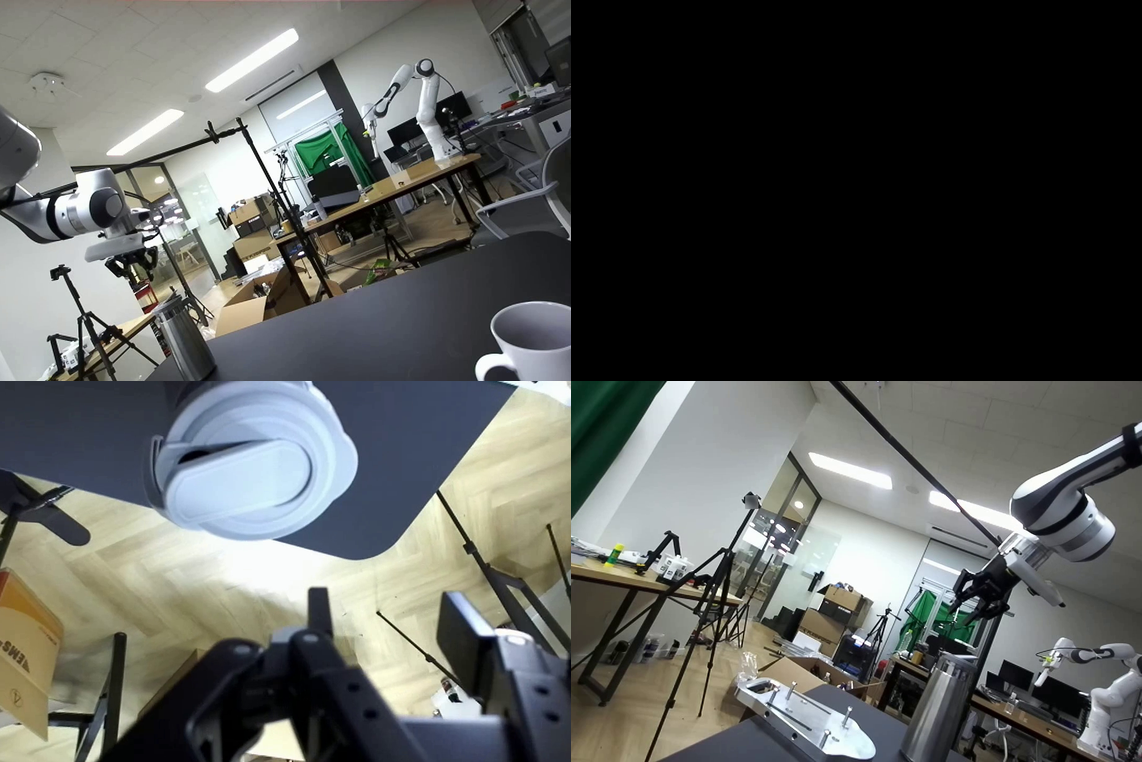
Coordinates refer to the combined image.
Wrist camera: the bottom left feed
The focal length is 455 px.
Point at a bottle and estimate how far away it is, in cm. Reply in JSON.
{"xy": [253, 465], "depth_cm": 21.2}
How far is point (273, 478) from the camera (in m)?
0.219
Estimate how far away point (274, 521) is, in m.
0.241
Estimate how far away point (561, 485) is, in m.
1.634
